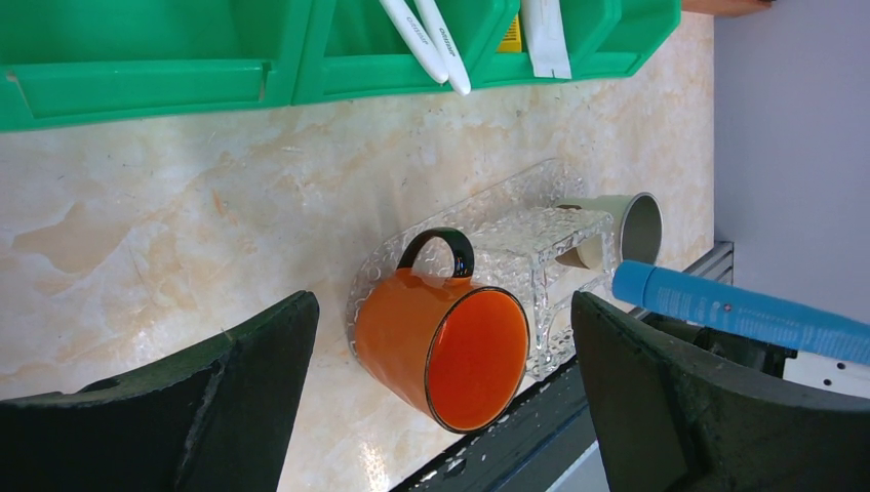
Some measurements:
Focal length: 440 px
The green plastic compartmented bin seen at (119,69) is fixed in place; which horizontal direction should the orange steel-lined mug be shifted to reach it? left
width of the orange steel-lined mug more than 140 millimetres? no
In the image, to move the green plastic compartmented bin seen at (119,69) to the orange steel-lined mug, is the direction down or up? down
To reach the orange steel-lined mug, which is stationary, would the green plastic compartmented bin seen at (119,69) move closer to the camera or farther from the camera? farther
